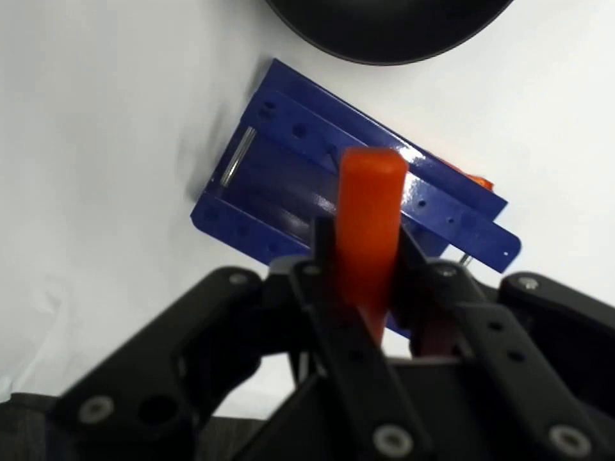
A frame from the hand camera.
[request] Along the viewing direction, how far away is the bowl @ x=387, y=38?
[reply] Around 34.3 cm.
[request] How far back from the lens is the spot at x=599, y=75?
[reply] Around 40.4 cm.
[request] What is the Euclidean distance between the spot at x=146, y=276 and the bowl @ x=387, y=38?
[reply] Around 27.6 cm.
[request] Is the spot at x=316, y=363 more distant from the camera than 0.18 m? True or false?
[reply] False.
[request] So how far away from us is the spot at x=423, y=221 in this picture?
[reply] Around 36.1 cm.
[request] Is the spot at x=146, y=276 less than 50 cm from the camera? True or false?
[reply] True.
